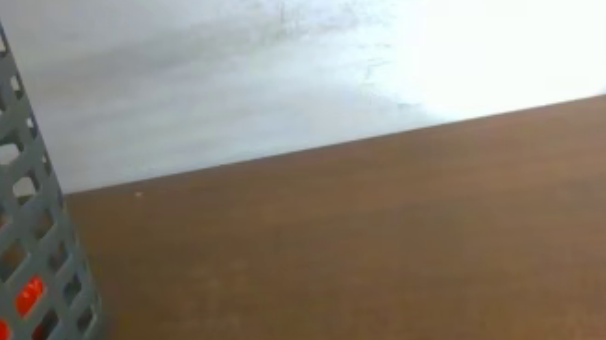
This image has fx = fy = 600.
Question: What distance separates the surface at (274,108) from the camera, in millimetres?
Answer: roughly 645 millimetres

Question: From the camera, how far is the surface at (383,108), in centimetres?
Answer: roughly 63 centimetres

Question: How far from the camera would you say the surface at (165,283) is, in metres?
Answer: roughly 0.48 metres

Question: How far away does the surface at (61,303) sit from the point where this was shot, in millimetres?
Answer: roughly 339 millimetres

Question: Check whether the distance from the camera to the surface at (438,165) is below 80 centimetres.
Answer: yes

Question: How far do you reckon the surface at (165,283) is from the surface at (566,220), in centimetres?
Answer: roughly 31 centimetres

